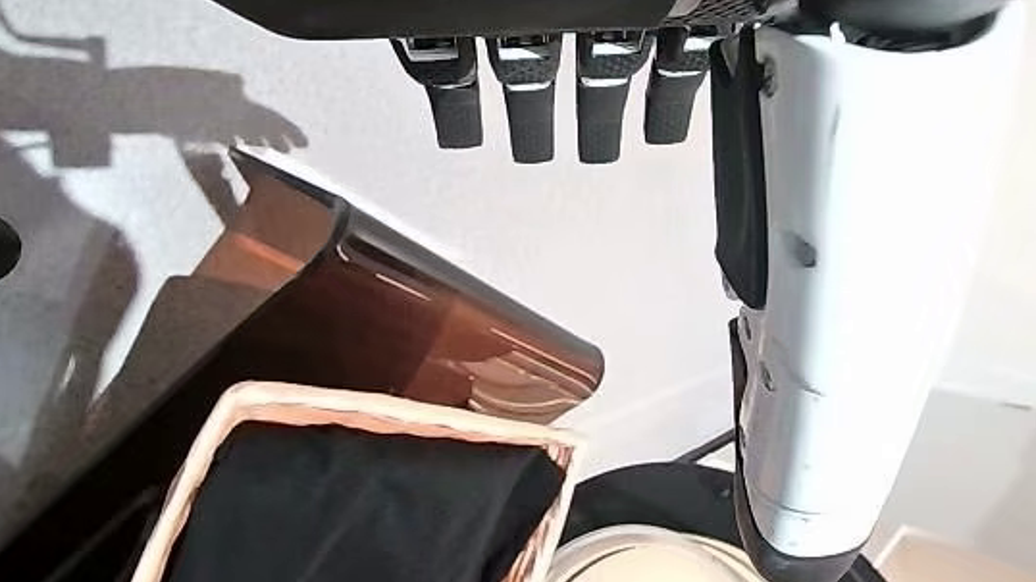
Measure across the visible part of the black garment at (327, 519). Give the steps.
Actual span ≈ 22.2 cm
Edge pixels: (174, 547), (560, 477)
Span in the image = √((560 − 174)² + (547 − 477)²) = 392 px
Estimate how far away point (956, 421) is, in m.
1.231
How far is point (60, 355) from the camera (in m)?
0.536
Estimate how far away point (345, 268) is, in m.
0.350
